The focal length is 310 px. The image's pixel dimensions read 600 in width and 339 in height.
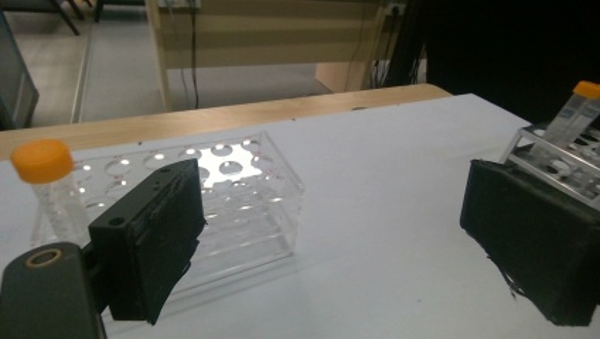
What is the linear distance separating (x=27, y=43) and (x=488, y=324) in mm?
3317

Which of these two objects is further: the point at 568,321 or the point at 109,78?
the point at 109,78

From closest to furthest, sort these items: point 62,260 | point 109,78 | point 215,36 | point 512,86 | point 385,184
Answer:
point 62,260 → point 385,184 → point 512,86 → point 215,36 → point 109,78

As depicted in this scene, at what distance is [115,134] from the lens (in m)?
0.40

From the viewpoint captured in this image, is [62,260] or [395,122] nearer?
[62,260]

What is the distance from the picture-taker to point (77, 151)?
12.94 inches

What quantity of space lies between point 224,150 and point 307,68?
251.4 centimetres

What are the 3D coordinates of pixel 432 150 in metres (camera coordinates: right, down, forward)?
(0.179, -0.026, 0.415)

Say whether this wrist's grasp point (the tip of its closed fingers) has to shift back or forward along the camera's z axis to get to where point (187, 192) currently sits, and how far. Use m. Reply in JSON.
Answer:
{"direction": "back", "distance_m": 0.027}

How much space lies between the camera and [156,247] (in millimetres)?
71

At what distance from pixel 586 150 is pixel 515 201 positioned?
12.86 inches

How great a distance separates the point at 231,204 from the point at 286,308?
0.09 meters

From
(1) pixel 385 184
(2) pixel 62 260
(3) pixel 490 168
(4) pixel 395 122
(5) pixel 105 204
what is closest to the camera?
(2) pixel 62 260

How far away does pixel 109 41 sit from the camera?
8.681 feet

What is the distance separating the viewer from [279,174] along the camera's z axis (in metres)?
0.23

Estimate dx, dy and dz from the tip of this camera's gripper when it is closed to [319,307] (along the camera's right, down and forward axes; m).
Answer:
(0.004, 0.092, 0.108)

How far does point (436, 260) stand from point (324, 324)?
0.391 feet

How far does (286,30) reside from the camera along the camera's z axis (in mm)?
1520

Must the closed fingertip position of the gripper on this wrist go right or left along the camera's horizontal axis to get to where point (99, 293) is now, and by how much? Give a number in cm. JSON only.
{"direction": "left", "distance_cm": 5.0}

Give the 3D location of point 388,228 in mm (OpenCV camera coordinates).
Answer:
(84, 56, 292)

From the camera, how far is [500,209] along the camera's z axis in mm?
82

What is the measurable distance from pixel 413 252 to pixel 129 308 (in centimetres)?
25.1

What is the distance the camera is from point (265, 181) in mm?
218

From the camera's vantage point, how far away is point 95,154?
0.33 metres

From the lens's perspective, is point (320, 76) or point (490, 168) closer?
point (490, 168)

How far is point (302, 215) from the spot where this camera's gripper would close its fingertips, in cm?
18.3

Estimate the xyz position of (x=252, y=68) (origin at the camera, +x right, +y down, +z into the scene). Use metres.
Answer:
(-0.378, -0.812, 2.462)
